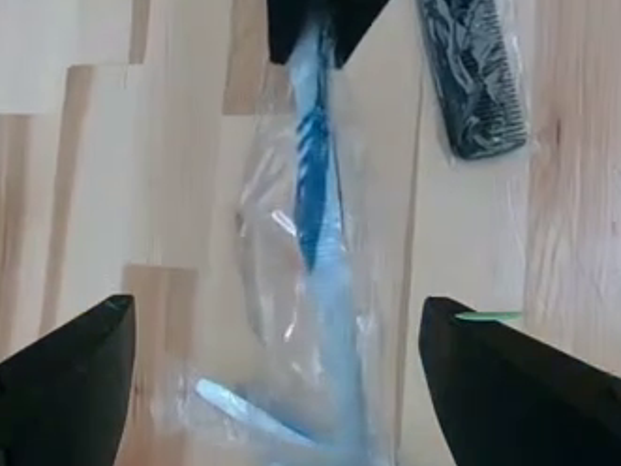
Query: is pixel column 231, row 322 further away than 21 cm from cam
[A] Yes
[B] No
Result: A
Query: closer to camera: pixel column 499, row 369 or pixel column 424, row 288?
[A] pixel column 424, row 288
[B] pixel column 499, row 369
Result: B
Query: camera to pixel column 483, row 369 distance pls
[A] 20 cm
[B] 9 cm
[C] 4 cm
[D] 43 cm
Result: B
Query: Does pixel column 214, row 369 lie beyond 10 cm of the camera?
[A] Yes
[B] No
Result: A
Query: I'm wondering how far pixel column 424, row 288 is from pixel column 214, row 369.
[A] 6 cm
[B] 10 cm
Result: B
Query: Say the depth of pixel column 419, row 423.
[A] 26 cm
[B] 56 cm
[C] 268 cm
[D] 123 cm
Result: A
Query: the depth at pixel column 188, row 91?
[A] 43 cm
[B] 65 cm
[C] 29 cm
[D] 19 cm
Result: C
